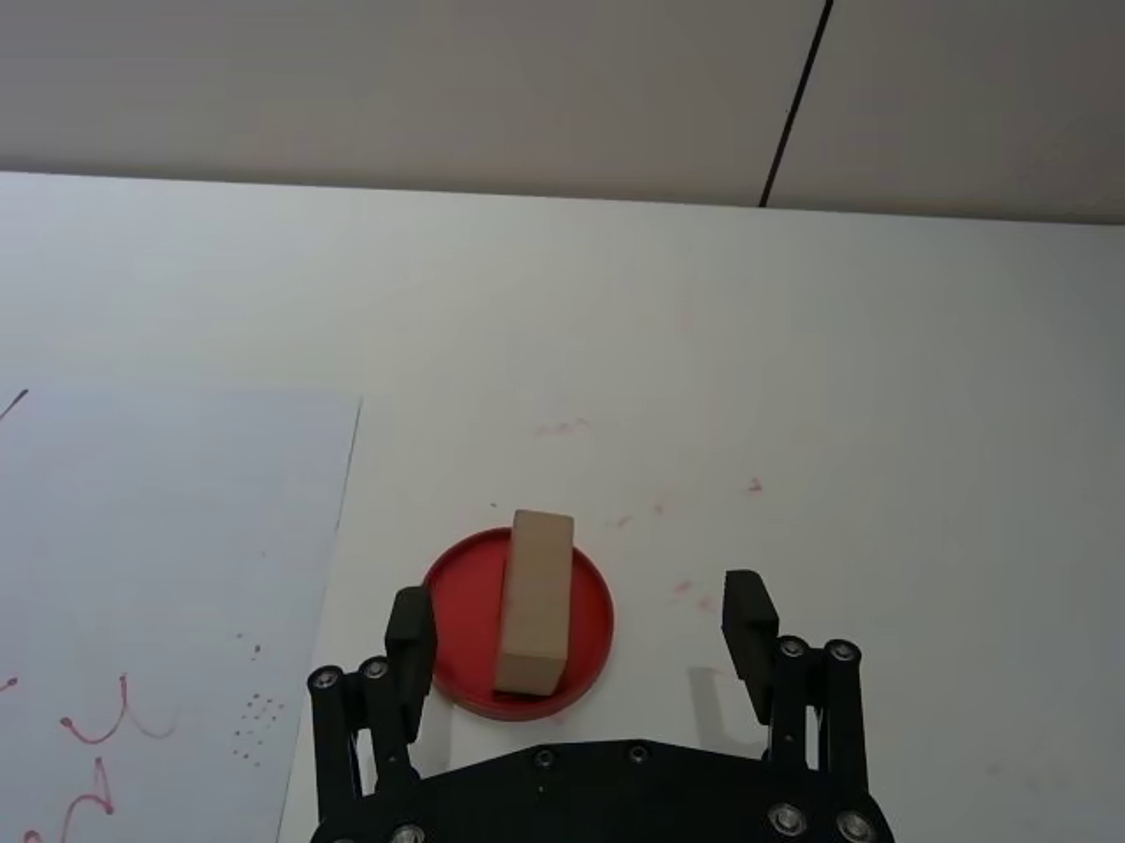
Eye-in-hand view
> Give your best guess for how wide the stamp is.
I'd say 1.9 centimetres.
> Not the pixel distance, the real one: how far is the paper @ x=160, y=529 from the stamp @ x=531, y=603?
roughly 14.0 centimetres
> How far does the stamp extend at its longest?
5.3 centimetres.
> Hey, which is nearer the camera, the stamp or the paper?
The stamp is closer.
